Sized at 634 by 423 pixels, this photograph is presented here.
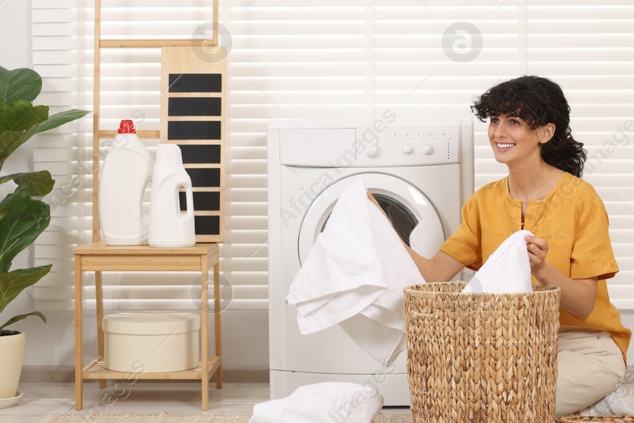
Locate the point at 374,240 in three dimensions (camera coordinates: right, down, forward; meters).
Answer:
(0.14, 0.07, 2.12)

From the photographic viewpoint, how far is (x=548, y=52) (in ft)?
9.93

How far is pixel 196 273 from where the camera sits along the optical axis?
313 centimetres

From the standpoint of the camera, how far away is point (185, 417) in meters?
2.58

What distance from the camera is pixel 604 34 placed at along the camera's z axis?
301cm

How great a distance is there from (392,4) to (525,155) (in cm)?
109

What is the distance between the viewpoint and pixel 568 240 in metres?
2.10

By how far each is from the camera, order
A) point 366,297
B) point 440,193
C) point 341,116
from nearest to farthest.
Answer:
point 366,297 → point 440,193 → point 341,116

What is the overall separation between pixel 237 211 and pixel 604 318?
141 cm

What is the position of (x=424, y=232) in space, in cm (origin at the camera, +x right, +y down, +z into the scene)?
(33, 6, 257)

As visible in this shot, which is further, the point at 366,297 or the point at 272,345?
the point at 272,345

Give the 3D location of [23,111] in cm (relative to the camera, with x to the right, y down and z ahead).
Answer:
(-93, -32, 267)

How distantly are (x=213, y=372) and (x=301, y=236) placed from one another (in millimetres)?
651

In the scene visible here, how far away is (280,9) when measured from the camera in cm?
305

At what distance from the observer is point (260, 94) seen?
121 inches

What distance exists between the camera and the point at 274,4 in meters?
3.05

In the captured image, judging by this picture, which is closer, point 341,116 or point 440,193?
point 440,193

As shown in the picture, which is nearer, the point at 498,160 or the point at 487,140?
the point at 498,160

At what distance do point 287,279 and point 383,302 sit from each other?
1.91ft

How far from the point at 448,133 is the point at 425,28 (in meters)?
0.59

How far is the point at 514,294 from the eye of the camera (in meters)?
1.88

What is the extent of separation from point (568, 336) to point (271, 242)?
0.95 metres

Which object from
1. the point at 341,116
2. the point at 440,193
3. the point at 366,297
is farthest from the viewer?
the point at 341,116
